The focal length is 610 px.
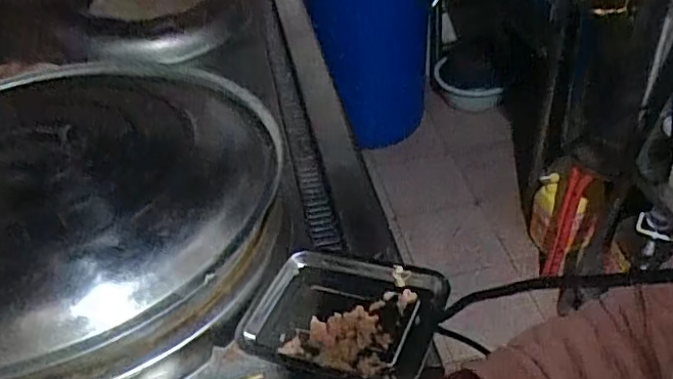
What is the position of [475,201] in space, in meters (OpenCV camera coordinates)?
(0.583, 0.052, 2.465)

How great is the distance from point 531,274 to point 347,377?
65.00 inches

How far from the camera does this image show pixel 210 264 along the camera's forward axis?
0.729 m

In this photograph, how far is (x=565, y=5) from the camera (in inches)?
58.28

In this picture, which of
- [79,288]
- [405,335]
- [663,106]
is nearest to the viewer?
[79,288]

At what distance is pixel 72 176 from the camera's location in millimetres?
808

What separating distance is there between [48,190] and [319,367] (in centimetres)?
39.7

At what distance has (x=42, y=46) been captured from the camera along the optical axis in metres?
1.544

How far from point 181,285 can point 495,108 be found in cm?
238.1

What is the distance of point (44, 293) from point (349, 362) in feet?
1.154

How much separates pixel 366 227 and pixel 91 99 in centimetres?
48.5

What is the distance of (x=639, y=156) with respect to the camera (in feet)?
4.660

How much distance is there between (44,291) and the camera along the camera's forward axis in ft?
2.240

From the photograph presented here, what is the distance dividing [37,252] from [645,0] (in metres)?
1.298

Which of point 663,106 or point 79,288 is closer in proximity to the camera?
point 79,288

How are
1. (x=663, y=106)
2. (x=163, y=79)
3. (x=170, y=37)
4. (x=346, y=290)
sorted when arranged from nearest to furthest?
(x=346, y=290) → (x=163, y=79) → (x=663, y=106) → (x=170, y=37)

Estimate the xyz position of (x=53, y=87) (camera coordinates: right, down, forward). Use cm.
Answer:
(-41.6, -14.9, 95.7)

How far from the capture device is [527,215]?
2.218 metres

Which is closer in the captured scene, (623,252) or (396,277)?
(396,277)

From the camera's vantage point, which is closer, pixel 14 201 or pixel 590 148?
pixel 14 201

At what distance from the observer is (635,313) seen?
1.190ft

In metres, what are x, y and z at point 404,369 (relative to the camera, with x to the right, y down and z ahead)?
(0.086, 0.221, 0.729)

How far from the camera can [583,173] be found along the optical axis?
1728 mm
